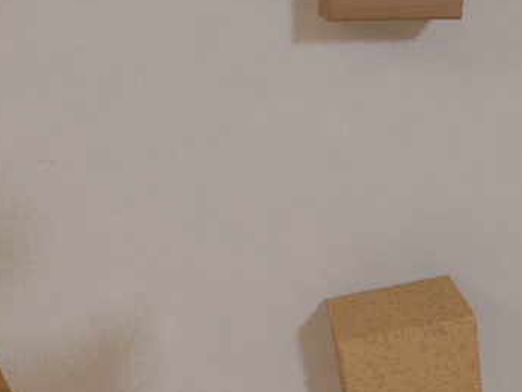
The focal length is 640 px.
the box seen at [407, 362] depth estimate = 286 mm
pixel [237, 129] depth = 282 mm
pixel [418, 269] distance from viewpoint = 313 mm
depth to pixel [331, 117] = 282 mm
